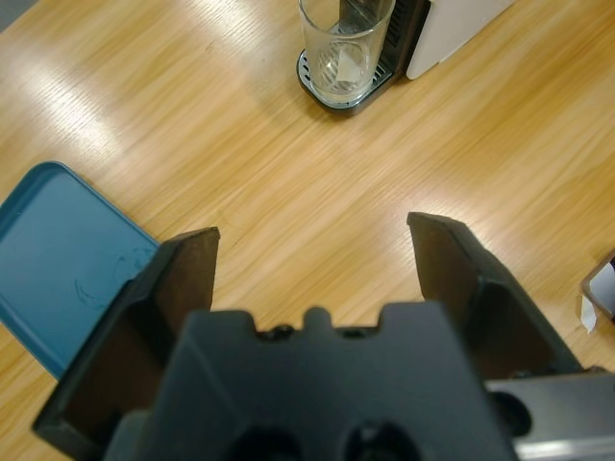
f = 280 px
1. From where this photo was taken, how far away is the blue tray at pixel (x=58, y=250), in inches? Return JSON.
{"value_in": 11.9}
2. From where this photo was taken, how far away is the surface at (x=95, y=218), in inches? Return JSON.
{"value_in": 12.0}
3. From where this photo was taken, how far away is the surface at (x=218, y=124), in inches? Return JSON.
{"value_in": 12.3}
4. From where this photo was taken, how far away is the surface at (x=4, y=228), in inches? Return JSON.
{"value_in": 12.1}
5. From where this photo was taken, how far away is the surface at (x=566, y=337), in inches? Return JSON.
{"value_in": 10.8}
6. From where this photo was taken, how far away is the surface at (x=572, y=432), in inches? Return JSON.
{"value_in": 1.7}
